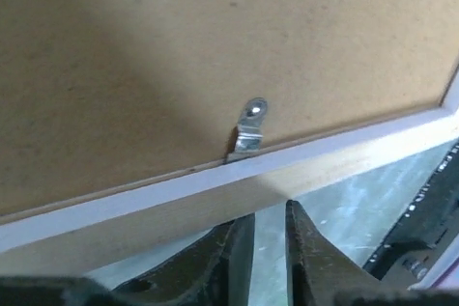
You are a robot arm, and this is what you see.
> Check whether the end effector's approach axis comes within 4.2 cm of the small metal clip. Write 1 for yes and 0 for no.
1
